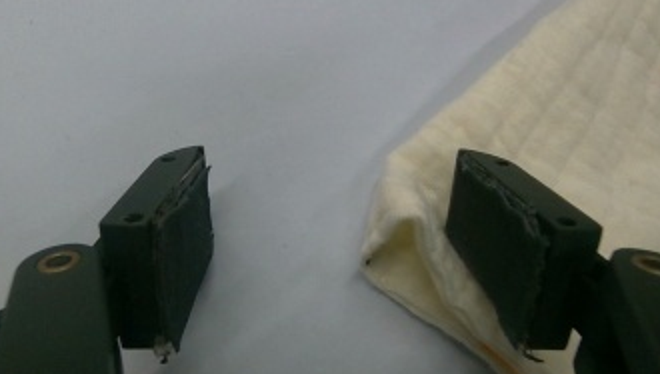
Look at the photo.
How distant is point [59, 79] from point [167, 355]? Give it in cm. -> about 9.0 cm
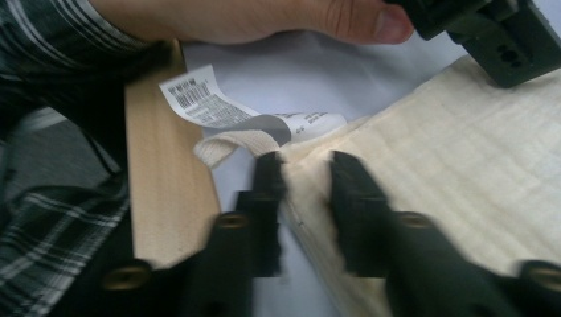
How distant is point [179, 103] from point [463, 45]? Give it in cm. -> about 12.6 cm
